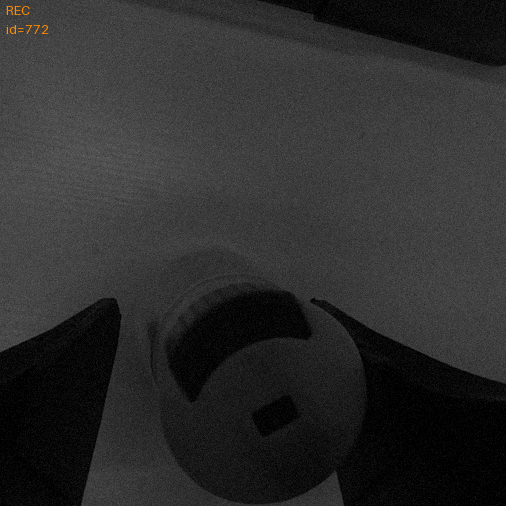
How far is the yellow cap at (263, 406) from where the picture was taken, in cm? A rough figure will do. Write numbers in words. Eight centimetres.
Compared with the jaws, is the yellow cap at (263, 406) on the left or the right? Right.
